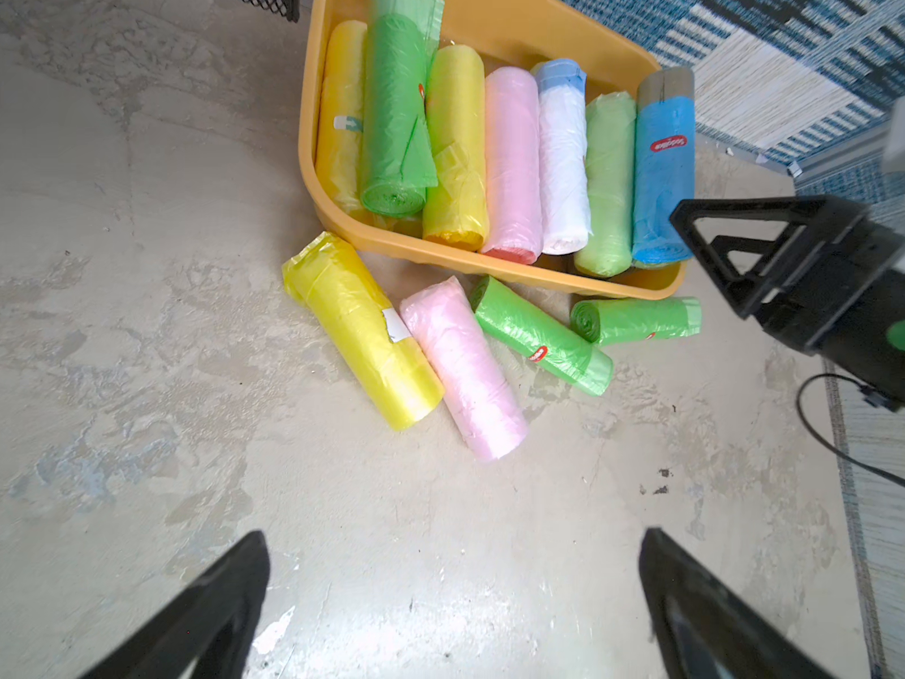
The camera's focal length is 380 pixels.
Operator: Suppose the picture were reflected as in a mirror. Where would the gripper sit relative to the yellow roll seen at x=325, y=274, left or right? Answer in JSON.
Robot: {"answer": "left"}
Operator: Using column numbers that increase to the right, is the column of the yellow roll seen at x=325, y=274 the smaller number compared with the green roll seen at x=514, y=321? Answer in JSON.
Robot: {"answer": "yes"}
